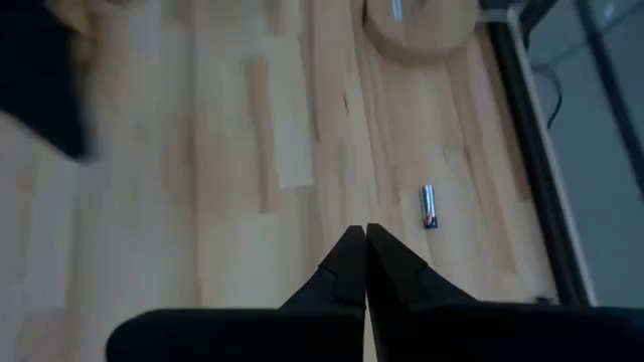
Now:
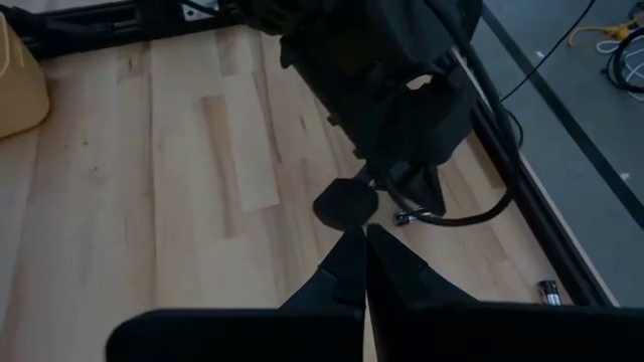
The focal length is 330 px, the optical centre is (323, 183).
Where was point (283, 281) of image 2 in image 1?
[309, 259]
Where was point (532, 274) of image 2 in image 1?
[534, 287]
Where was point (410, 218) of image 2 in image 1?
[434, 219]
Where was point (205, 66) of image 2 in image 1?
[250, 19]
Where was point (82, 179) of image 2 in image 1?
[127, 132]
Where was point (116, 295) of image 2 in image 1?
[162, 250]
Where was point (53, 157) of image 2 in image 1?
[99, 104]
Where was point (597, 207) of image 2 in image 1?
[612, 189]
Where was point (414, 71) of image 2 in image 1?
moved
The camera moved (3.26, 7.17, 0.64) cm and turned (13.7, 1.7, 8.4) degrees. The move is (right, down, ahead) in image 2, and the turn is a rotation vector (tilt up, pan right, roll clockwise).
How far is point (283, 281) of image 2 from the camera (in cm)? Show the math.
Match in image 1: (309, 259)
Lens distortion: small
Corrected for the turn = (309, 259) rotated by (-13.7, -1.7, -8.4) degrees = (316, 351)
Parallax in y = 351 - 281 = 70 px
Pixels from centre = 351 - 183 = 168 px
Depth = (focal length × move down - pixels from centre × move ahead) / parallax = (330 × 7.17 - 168 × 0.64) / 70 = (2366.1 - 107.52) / 70 = 2258.58 / 70 = 32.3 cm
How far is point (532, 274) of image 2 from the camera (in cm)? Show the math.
Match in image 1: (534, 287)
Lens distortion: small
Corrected for the turn = (534, 287) rotated by (-13.7, -1.7, -8.4) degrees = (560, 343)
Parallax in y = 343 - 274 = 69 px
Pixels from centre = 343 - 183 = 160 px
Depth = (focal length × move down - pixels from centre × move ahead) / parallax = (330 × 7.17 - 160 × 0.64) / 69 = (2366.1 - 102.4) / 69 = 2263.7 / 69 = 32.8 cm
